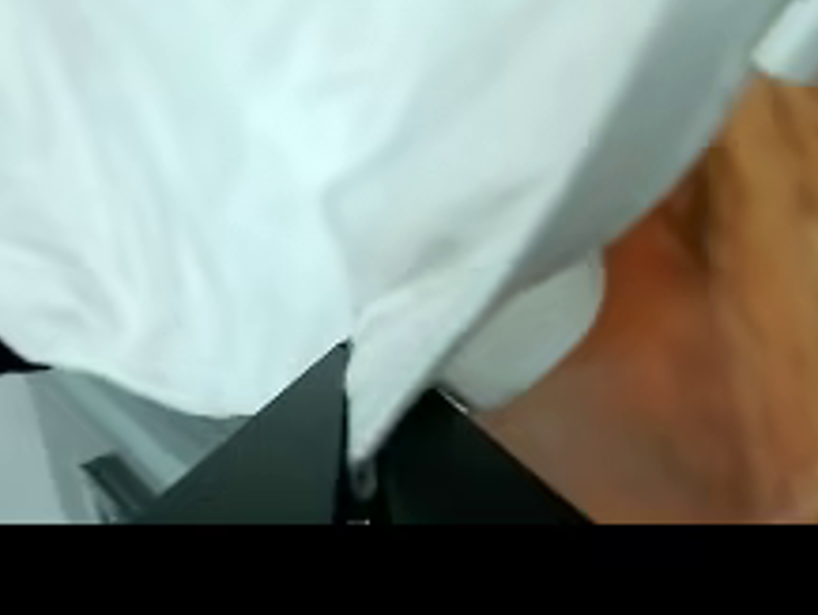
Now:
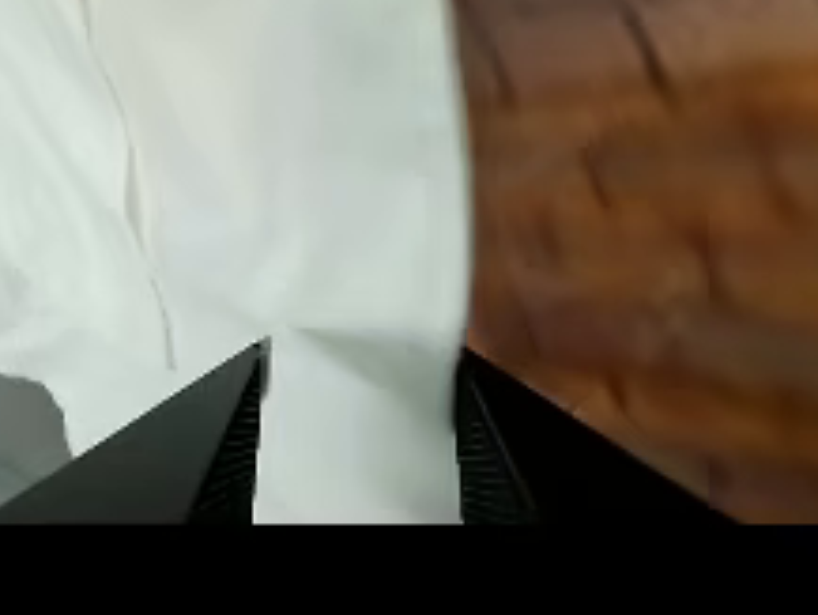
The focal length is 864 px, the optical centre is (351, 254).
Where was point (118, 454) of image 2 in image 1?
on the gripper
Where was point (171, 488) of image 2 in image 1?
on the gripper
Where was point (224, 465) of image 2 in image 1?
on the gripper
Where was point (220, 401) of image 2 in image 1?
on the gripper
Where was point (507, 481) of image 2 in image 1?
on the gripper
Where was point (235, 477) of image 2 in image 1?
on the gripper
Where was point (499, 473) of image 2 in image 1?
on the gripper
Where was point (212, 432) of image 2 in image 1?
on the gripper
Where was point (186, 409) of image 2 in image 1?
on the gripper
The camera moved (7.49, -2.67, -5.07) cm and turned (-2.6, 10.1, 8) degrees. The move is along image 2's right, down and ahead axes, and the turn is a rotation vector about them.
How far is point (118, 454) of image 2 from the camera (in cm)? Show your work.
Match in image 1: it moves with the camera, so can't triangulate
Depth ≈ 11.5 cm
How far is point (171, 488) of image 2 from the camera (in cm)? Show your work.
Match in image 1: it moves with the camera, so can't triangulate
Depth ≈ 10.7 cm
